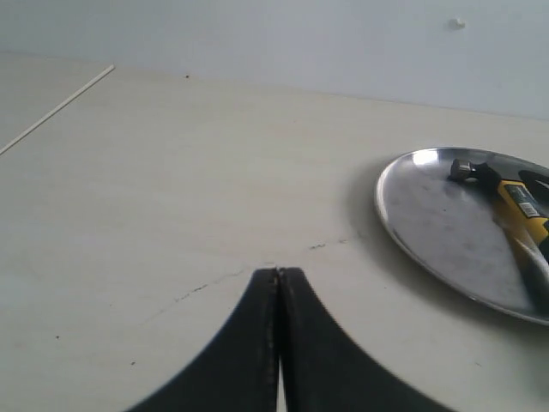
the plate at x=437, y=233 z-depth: 41.1 cm
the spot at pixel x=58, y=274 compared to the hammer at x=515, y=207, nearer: the spot at pixel x=58, y=274
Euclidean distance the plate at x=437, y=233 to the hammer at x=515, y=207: 9.0 cm
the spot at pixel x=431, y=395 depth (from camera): 27.8 cm
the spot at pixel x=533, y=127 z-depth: 63.2 cm
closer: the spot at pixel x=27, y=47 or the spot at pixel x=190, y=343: the spot at pixel x=190, y=343
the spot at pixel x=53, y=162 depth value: 46.7 cm
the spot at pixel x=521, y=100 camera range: 64.6 cm
